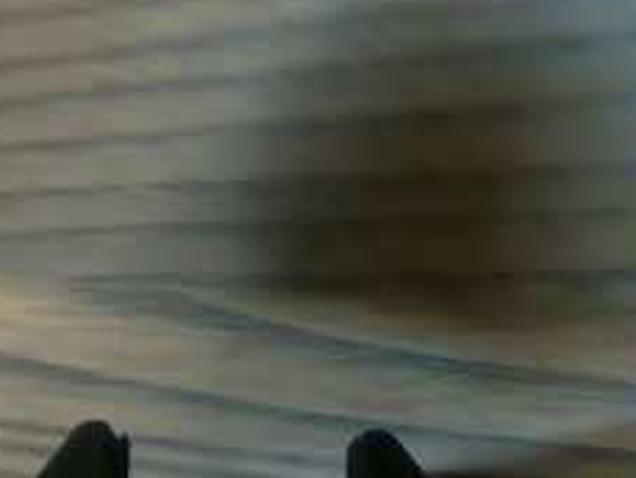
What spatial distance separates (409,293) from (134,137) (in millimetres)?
46

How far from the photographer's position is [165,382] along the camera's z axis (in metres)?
0.137

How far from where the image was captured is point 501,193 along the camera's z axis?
0.407 ft

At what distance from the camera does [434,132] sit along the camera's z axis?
0.409 ft

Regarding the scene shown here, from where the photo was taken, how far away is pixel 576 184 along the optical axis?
0.122 meters

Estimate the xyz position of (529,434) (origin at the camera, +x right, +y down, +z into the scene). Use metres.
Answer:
(0.028, 0.026, 0.128)

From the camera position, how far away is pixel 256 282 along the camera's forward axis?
132 mm

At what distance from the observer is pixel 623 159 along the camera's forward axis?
120mm

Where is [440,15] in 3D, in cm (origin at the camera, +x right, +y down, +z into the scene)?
(1.7, -3.1, 12.2)

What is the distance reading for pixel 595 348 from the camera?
0.125 meters

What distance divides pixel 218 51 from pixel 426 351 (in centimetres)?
5.2

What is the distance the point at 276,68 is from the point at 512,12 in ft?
0.110

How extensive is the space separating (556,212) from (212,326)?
0.052 metres

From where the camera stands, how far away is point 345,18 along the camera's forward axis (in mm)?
124

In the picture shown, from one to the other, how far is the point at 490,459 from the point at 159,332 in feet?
0.166

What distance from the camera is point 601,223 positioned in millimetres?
122

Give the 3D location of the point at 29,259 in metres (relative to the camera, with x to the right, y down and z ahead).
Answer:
(-0.045, 0.003, 0.139)

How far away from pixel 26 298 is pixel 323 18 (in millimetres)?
63
